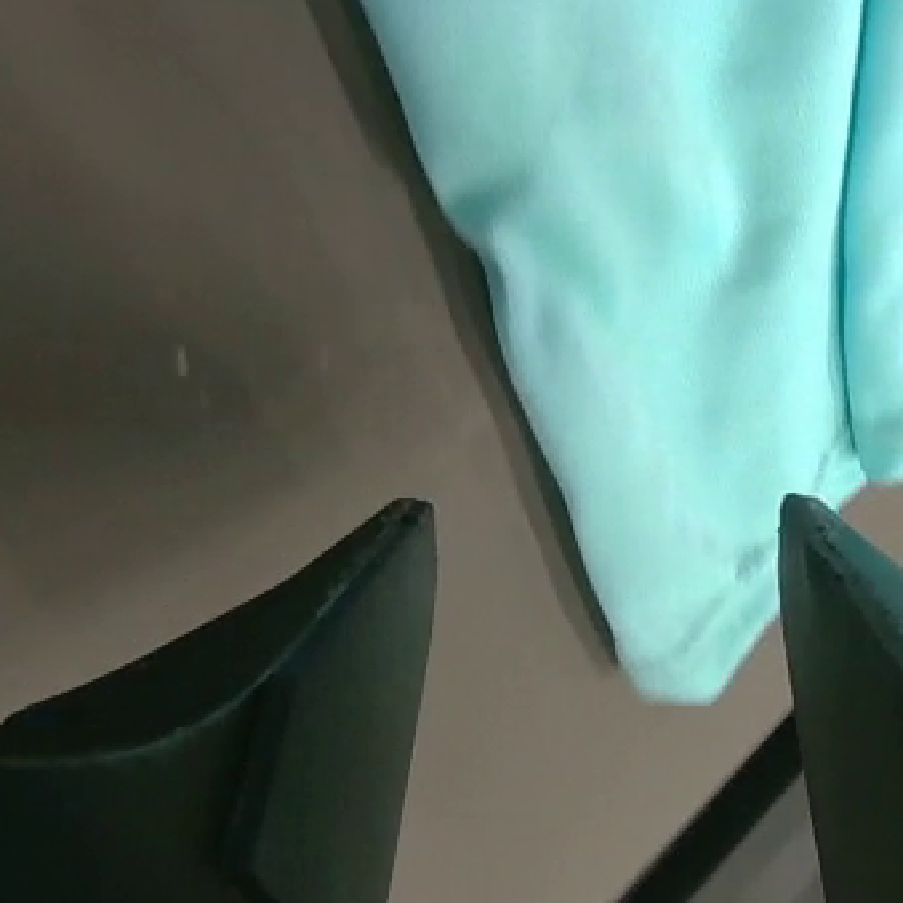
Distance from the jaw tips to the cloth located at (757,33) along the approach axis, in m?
0.077 m.
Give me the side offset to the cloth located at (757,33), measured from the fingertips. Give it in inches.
Right: 1.0 in.
